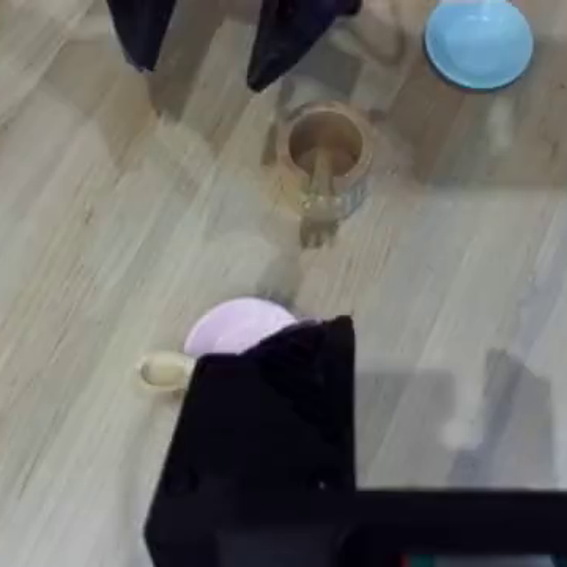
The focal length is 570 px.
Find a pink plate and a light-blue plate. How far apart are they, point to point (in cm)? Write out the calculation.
Pink plate: at (243, 320), depth ≈ 36.2 cm
Light-blue plate: at (478, 32), depth ≈ 42.3 cm
Gap in the image plane ≈ 26.4 cm
Depth gap = 42.3 - 36.2 = 6.1 cm
Distance = sqrt(gap in the image plane^2 + depth gap^2) = sqrt(26.4^2 + 6.1^2) = 27.1 cm
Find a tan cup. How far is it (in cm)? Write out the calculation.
Position in the image: (323, 140)
Edge pixels: (325, 103), (325, 219)
Apparent span = 219 - 103 = 116 px
Physical span ≈ 7.3 cm
Depth = focal length * physical span / apparent span = 570 * 7.3 / 116 = 35.9 cm
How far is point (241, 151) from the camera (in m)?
0.40
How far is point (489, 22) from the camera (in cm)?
42.4
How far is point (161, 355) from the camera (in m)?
0.34
